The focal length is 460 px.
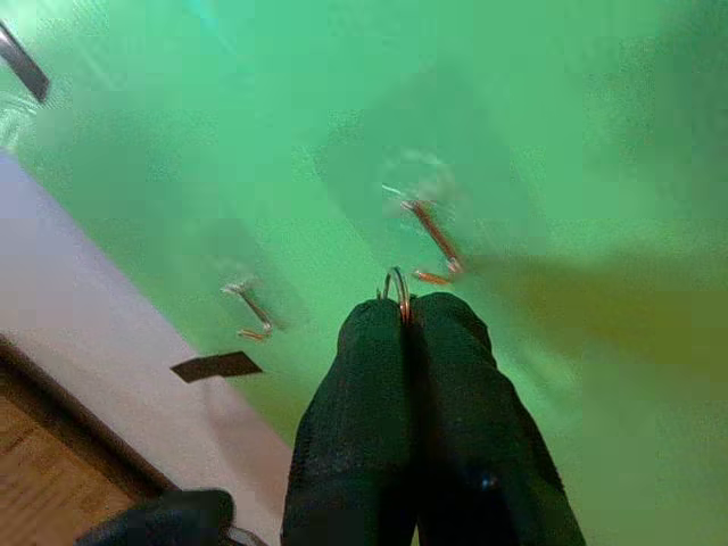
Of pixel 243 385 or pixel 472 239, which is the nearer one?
pixel 472 239

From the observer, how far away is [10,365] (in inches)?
18.72

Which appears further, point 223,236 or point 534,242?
point 223,236

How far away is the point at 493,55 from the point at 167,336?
24.5cm

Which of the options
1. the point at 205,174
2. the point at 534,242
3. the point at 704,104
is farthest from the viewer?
the point at 205,174

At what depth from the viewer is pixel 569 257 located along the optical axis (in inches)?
4.17

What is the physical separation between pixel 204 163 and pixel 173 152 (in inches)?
0.53

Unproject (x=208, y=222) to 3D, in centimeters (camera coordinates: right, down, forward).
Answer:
(-5.8, -1.7, 17.0)

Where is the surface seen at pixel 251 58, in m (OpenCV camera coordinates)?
(-0.028, -0.052, 0.114)

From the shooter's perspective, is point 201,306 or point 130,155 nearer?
point 130,155

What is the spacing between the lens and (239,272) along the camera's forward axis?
18.1 cm

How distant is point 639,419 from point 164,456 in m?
0.49

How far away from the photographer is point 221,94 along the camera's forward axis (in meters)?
0.13

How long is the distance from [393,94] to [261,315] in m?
0.12

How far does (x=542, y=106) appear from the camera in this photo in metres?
0.09

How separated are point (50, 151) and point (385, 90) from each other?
0.17m

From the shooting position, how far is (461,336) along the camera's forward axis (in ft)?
0.27

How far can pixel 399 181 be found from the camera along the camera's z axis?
0.381ft

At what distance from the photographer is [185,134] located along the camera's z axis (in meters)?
0.14

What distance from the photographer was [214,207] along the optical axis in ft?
0.53

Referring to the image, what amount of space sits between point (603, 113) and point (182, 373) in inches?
11.55

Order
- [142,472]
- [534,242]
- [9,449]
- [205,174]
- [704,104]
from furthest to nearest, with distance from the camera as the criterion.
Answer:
[142,472], [9,449], [205,174], [534,242], [704,104]

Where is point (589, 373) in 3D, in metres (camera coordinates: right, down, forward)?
(0.061, 0.028, 0.124)
